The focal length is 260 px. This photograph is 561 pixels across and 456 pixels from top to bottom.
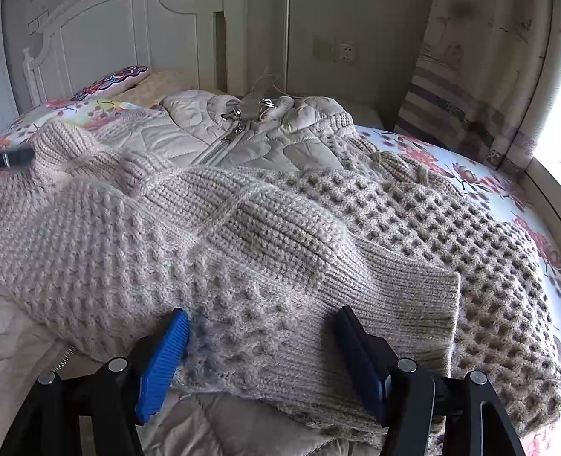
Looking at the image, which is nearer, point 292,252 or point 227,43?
point 292,252

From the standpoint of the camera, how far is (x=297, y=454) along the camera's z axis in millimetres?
84

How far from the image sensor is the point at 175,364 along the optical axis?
0.274 ft

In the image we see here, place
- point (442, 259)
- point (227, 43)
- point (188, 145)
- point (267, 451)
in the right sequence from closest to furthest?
point (267, 451) < point (442, 259) < point (188, 145) < point (227, 43)

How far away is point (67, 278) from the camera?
4.19 inches

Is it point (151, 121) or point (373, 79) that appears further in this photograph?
point (373, 79)

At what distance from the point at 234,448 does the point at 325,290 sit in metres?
0.085

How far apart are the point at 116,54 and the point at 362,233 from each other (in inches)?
54.43

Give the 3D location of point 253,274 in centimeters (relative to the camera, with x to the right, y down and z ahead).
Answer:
(-1.2, 2.0, 11.5)

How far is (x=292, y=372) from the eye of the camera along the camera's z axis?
95 mm

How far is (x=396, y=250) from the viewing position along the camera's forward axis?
13.5 cm

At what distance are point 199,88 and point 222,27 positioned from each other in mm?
293

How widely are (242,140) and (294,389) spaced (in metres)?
0.261

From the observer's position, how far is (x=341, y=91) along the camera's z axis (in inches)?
36.70

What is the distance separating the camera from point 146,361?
0.067 metres

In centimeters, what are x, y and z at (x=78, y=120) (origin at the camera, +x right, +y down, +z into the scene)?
(-38.4, -22.0, 36.9)

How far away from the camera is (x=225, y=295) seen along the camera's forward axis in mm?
108

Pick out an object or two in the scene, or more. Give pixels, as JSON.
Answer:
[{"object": "quilted jacket", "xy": [258, 137]}]
